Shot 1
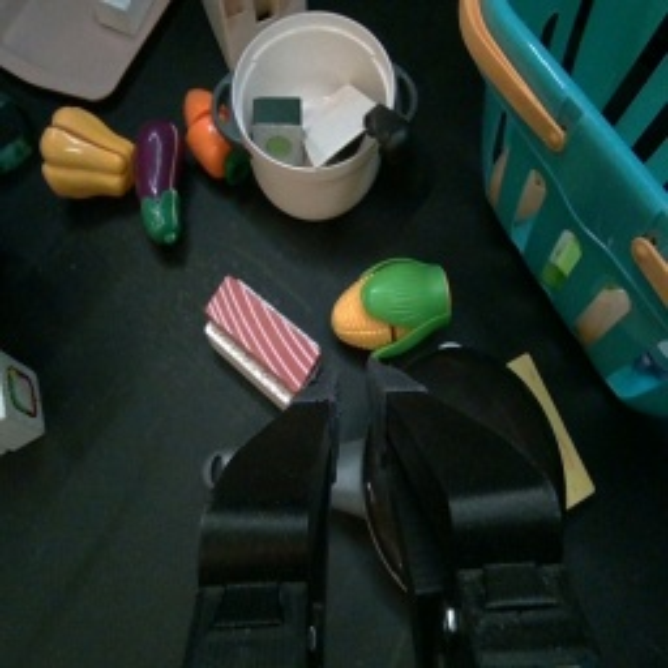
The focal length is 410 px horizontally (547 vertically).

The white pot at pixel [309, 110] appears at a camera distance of 313 millimeters.
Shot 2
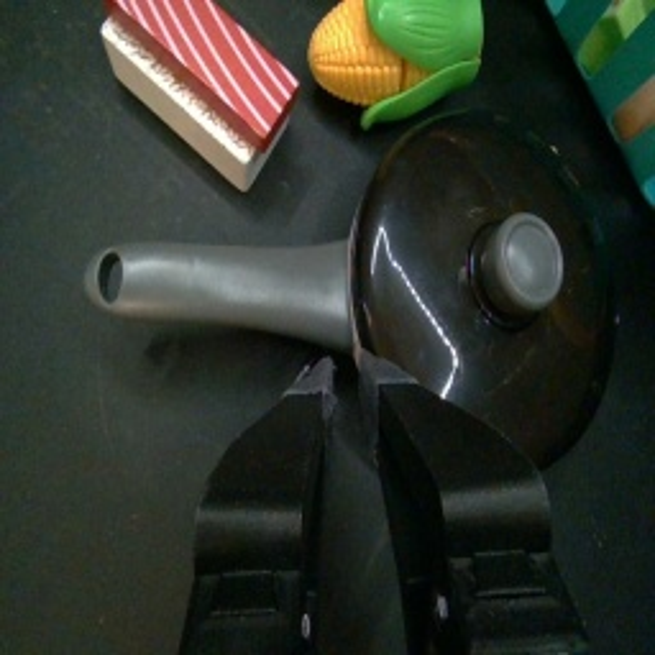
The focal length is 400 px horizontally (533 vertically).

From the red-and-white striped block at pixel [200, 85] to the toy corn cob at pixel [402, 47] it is 82 millimeters.
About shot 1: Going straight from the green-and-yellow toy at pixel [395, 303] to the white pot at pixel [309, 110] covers 141 millimeters.
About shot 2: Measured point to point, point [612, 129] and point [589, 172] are 21 millimeters apart.
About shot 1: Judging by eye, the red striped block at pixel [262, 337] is 257 millimeters from the camera.
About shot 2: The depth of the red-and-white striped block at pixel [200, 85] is 154 millimeters.
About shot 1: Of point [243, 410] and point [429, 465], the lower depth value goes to point [429, 465].
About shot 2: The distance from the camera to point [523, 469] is 74 millimeters.
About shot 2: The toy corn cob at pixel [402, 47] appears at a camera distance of 163 millimeters.
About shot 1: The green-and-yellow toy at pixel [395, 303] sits 252 millimeters from the camera.
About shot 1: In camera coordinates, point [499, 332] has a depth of 286 millimeters.
